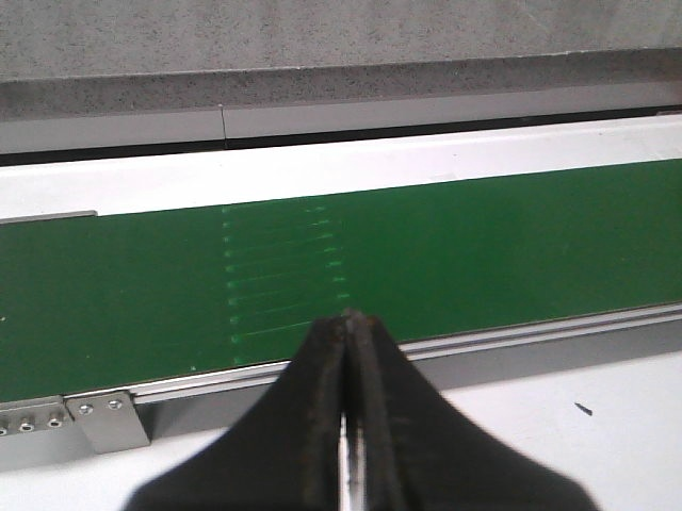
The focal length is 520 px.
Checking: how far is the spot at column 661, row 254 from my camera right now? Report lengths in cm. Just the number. 39.4
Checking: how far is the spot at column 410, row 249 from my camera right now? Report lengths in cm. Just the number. 38.8
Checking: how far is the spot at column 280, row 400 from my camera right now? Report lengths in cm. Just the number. 8.0
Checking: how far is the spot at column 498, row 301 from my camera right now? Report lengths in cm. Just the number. 35.6
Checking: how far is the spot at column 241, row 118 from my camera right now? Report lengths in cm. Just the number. 56.2
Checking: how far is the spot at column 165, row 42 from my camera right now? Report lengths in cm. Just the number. 54.6
